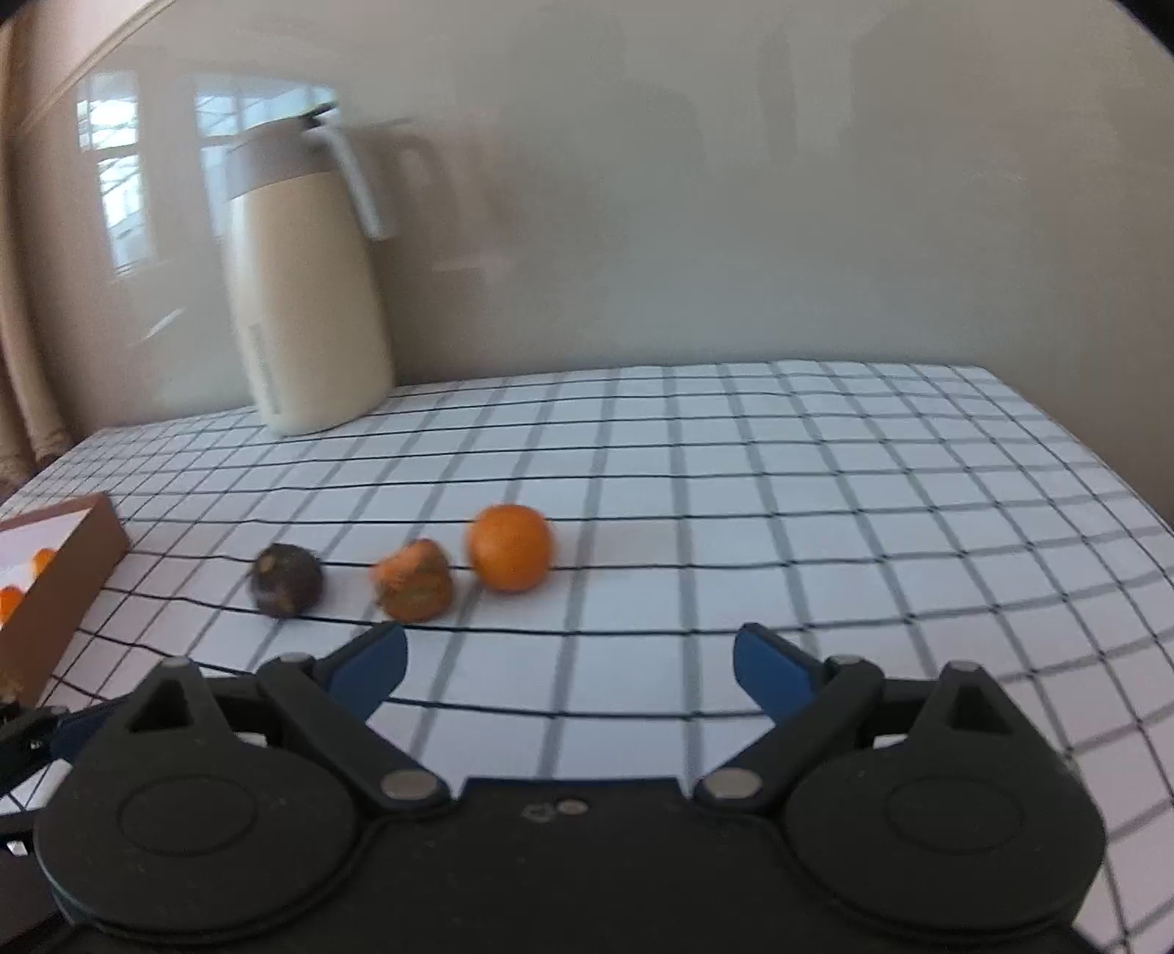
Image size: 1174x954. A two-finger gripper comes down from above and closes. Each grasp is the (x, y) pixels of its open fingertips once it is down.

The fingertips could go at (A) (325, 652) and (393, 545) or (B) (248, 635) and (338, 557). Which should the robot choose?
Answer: B

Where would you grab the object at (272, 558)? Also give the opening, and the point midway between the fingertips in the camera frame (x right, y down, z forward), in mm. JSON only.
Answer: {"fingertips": [[240, 621], [343, 565]], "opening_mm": 61, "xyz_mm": [-138, 47, 238]}

